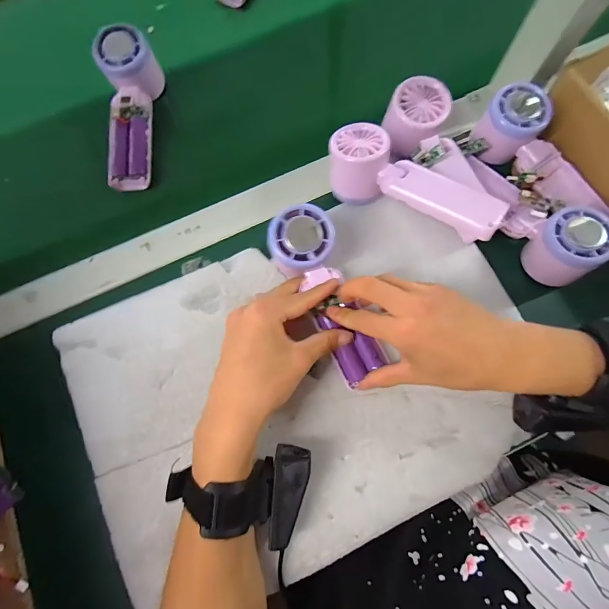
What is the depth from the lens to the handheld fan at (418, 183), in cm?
33.5
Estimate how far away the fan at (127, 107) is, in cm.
39.3
